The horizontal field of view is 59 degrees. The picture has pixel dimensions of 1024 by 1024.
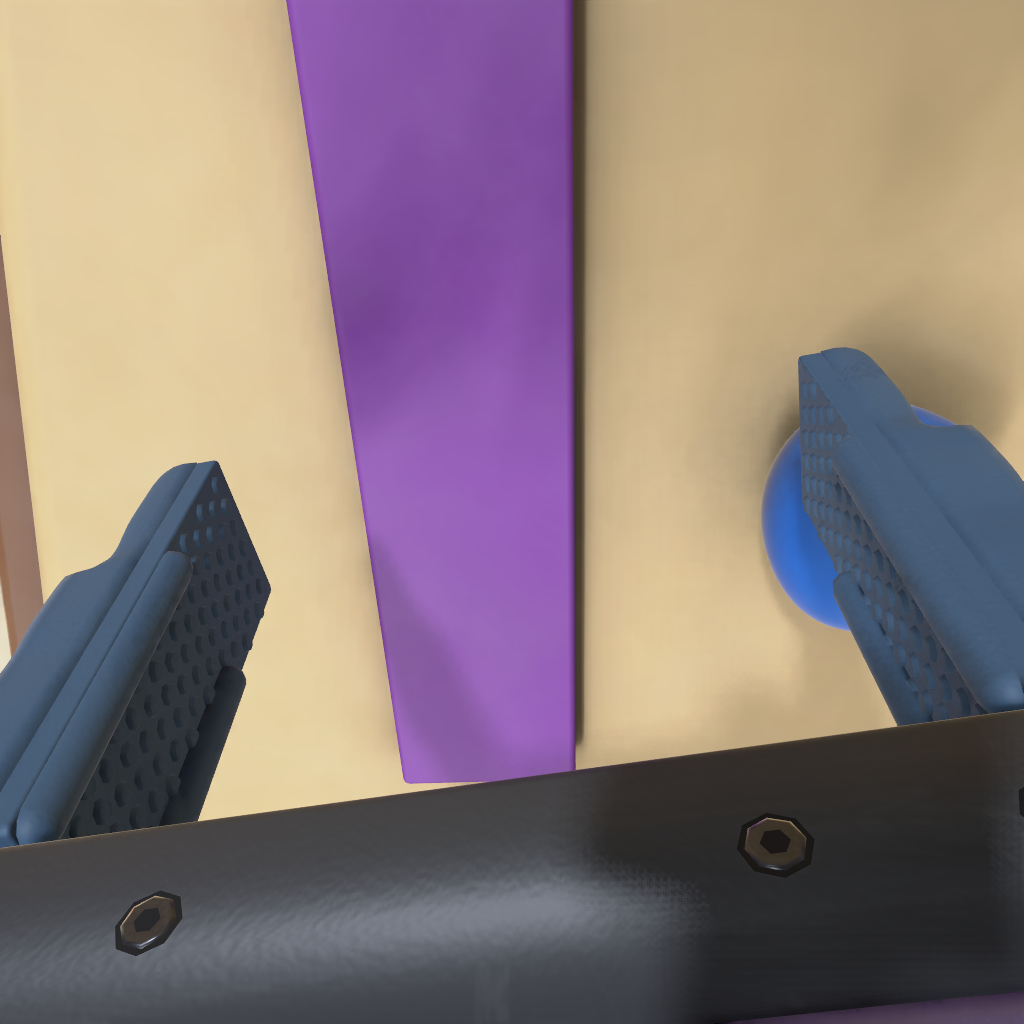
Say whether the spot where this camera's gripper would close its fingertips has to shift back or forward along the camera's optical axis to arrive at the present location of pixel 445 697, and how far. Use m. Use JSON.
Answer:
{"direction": "forward", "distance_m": 0.090}

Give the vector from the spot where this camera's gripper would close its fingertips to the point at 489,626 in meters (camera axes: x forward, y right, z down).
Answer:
(0.076, -0.006, 0.034)

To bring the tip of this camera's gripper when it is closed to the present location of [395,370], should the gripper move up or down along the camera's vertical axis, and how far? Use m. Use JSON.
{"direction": "up", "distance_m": 0.025}

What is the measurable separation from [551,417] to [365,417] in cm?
4.1

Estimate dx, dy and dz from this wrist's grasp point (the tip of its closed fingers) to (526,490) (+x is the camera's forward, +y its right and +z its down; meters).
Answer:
(0.055, 0.003, 0.000)

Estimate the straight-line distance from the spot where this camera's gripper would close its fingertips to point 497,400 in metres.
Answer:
0.047

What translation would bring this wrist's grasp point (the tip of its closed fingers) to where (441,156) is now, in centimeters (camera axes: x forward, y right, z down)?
(1.6, -1.4, -6.1)

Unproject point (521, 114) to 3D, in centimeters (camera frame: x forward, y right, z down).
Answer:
(16.6, 0.2, -7.3)

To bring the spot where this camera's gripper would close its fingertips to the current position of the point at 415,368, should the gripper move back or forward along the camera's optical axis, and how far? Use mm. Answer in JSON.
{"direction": "forward", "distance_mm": 39}

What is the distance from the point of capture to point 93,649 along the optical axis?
111 millimetres

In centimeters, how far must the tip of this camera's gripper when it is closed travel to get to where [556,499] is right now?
5.7

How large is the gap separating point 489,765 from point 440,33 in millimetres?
185

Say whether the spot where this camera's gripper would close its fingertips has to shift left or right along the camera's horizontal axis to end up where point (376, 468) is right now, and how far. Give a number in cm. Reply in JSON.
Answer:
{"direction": "left", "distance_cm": 3.1}

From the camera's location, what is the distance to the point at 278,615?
0.798 feet

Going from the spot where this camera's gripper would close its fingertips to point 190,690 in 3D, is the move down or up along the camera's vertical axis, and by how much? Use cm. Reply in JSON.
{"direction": "down", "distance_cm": 3.1}

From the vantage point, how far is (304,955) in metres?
0.059

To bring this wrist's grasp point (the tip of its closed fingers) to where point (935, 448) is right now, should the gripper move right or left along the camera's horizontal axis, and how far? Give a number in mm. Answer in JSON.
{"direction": "right", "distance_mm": 51}

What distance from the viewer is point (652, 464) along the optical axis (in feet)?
0.717

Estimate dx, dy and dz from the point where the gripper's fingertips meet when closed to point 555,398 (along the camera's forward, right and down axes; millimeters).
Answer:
(42, 9, -19)

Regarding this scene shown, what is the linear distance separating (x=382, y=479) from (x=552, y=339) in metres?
0.051
